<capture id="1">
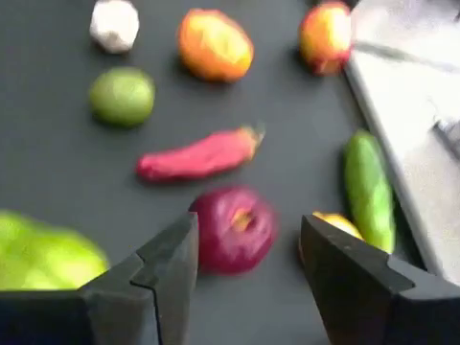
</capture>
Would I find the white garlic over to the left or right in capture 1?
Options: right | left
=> left
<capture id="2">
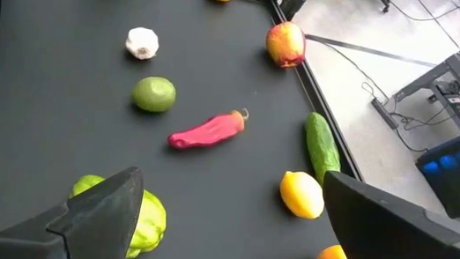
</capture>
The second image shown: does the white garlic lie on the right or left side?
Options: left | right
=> left
